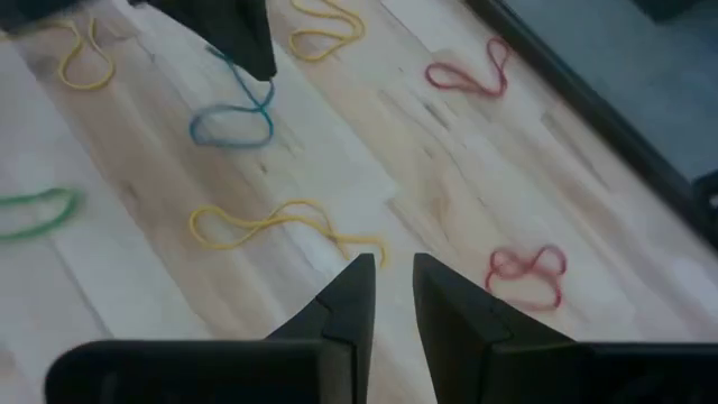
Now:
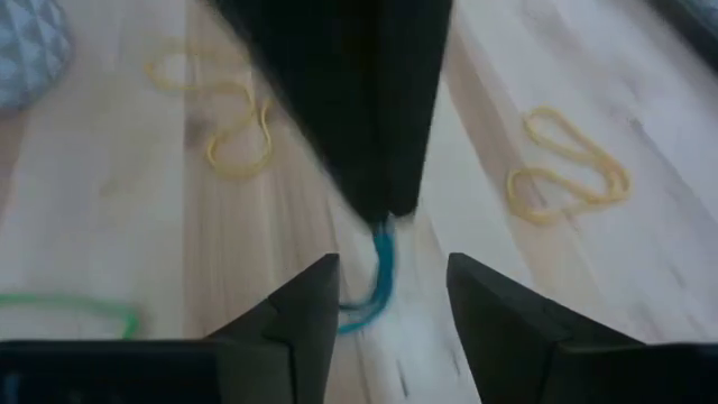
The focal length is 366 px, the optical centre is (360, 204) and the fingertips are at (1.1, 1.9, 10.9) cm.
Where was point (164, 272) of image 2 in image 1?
[77, 164]
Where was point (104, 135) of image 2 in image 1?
out of view
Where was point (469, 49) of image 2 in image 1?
out of view
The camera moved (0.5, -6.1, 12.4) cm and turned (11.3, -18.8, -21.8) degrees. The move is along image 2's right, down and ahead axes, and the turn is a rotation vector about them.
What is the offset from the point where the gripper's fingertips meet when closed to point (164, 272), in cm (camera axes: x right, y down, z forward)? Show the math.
Same point in image 1: (77, 164)
Lens distortion: small
Corrected for the turn = (77, 164) rotated by (-11.3, 18.8, 21.8) degrees = (252, 172)
Parallax in y = 172 - 272 = -100 px
Pixels from centre = 172 - 204 = -32 px
Depth = (focal length * move down - pixels from centre * move ahead) / parallax = (366 * (-6.1) - (-32) * 12.4) / (-100) = (-2232.6 - (-396.8)) / (-100) = -1835.8 / (-100) = 18.4 cm
Right of the camera = (x - centre x) * depth / focal length = (164 - 360) * 18.4 / 366 = -9.9 cm
Down from the camera = (y - centre y) * depth / focal length = (272 - 204) * 18.4 / 366 = 3.4 cm
From the fingertips = (right, down, depth) - fingertips = (-9.9, 3.4, 18.4) - (1.1, 1.9, 10.9) = (-11.0, 1.5, 7.5) cm
Between the fingers? no
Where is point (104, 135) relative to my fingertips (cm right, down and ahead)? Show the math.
Same point in image 1: out of view, so can't triangulate
Depth: about 21.3 cm
Right of the camera: about -15.1 cm
Down from the camera: about -4.1 cm
From the fingertips = (right, down, depth) - fingertips = (-15.1, -4.1, 21.3) - (1.1, 1.9, 10.9) = (-16.2, -6.0, 10.4) cm
Between the fingers? no
